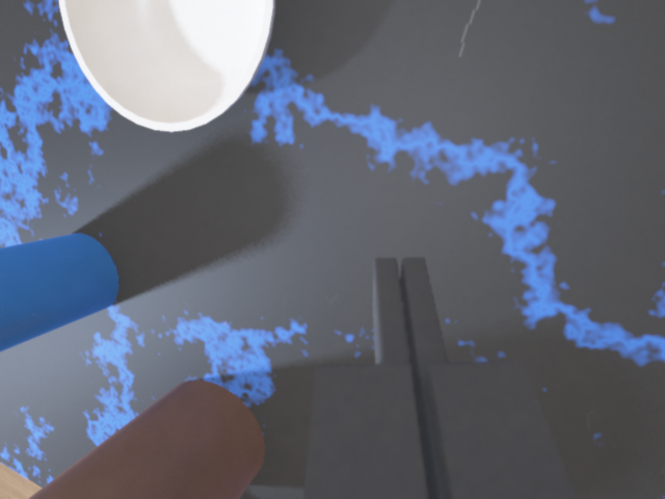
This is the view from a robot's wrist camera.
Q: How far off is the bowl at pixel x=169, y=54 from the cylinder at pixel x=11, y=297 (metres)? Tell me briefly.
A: Around 0.128 m, point to point.
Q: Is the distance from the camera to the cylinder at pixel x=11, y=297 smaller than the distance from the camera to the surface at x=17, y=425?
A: Yes.
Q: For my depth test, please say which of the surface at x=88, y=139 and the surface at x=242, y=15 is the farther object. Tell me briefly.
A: The surface at x=88, y=139 is deeper.
